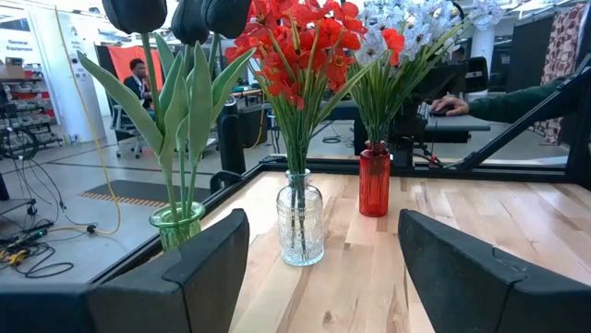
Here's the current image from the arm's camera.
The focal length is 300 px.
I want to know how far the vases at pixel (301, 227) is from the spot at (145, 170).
402.5 cm
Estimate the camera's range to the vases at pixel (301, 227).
35.3 cm
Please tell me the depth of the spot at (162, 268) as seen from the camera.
6.5 cm
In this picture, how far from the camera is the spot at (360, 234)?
48.2 cm
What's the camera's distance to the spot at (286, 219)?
35.7 cm
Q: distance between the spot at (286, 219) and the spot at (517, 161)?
67.9 cm
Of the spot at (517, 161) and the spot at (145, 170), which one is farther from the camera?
the spot at (145, 170)
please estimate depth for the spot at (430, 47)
38.7 cm
